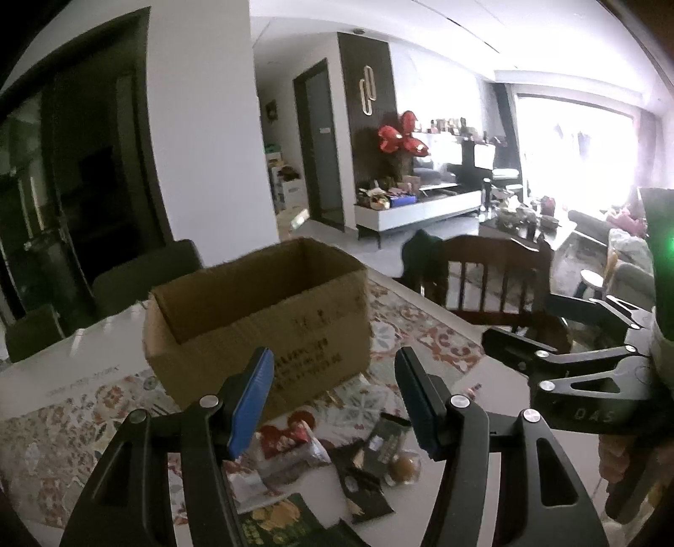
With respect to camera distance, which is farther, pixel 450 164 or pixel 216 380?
pixel 450 164

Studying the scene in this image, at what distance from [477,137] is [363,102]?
6.799 ft

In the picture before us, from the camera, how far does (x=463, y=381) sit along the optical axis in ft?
0.954

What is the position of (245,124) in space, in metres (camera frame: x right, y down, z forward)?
(-0.471, -0.864, 1.133)

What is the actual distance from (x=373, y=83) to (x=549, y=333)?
2.677 metres

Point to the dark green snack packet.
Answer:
[286,522]

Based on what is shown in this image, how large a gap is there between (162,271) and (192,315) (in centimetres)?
41.4

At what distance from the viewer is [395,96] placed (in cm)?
223.1

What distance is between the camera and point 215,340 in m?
0.193

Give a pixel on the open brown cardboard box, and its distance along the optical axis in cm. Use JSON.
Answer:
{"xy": [257, 324], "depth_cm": 21.0}

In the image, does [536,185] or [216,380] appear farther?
[536,185]

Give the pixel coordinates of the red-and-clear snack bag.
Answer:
(291, 441)

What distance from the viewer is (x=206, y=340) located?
0.189m

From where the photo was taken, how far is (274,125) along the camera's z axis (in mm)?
3546

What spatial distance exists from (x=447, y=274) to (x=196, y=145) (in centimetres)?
128.4

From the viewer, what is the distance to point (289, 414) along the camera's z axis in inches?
11.09

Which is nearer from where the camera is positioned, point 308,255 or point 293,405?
point 293,405

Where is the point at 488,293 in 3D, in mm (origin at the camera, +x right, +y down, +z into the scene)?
(1113, 56, 1623)

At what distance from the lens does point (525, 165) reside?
3.107 m

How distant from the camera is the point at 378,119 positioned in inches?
89.25
